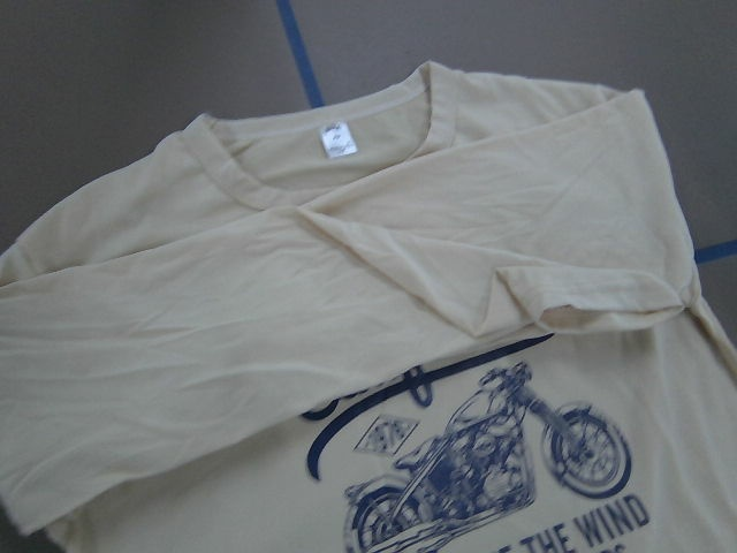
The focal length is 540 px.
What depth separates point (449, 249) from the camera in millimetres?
345

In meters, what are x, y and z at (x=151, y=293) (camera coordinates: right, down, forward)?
(-0.127, 0.008, 0.312)

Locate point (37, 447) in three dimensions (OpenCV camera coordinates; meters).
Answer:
(-0.172, 0.087, 0.276)

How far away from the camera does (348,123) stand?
36.9 cm

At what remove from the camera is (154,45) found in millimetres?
373

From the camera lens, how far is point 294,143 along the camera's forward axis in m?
0.359

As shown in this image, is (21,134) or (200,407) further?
(21,134)

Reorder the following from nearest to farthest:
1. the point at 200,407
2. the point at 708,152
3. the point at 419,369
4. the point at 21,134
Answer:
the point at 200,407
the point at 419,369
the point at 21,134
the point at 708,152

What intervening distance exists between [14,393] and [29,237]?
89 millimetres

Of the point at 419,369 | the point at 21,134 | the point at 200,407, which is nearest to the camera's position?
the point at 200,407

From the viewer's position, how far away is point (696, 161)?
39.6 centimetres

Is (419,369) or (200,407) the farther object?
(419,369)

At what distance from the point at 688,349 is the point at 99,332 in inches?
14.08

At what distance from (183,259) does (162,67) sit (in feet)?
0.475

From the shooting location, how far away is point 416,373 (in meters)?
0.314

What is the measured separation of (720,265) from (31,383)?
43.5cm

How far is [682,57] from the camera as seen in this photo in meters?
0.431

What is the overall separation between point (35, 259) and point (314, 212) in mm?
165

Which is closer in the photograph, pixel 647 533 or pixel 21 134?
pixel 647 533

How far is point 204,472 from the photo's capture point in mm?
276

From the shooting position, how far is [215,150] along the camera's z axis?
1.141 feet

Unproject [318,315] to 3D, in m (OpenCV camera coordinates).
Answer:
(-0.030, 0.021, 0.319)

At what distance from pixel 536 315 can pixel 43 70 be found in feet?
1.174
